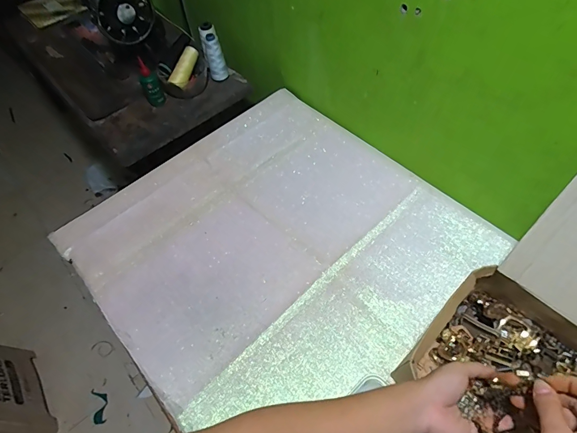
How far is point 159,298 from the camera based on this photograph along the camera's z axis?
61.1 cm

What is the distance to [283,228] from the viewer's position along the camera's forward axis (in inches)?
27.12

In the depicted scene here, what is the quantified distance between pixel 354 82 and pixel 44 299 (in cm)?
158.0

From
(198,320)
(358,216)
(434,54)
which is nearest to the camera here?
(434,54)

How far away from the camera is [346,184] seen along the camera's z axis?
731mm

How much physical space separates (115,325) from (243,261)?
23.3 centimetres

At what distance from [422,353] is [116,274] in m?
0.523

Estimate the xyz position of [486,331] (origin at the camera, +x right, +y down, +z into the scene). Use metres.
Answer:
(0.281, 0.164, 0.507)

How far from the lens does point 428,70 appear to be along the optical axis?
55.1cm

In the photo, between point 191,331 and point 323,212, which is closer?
point 191,331

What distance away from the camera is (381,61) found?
62.5cm

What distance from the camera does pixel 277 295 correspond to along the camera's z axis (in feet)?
1.981

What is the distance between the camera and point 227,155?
0.788 m

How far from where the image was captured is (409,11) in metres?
0.528

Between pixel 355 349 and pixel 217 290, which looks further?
pixel 217 290

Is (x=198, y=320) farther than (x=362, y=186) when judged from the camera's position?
No

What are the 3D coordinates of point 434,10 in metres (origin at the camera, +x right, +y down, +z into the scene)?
(0.204, -0.288, 0.500)

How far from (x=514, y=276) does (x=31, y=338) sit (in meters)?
1.783

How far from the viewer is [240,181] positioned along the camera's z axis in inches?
29.66

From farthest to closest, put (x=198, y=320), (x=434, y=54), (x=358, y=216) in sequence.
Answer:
(x=358, y=216)
(x=198, y=320)
(x=434, y=54)

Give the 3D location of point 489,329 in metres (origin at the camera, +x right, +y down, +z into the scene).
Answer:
(0.283, 0.160, 0.504)

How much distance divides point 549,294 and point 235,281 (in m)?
0.460

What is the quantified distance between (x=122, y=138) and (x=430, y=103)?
702 mm
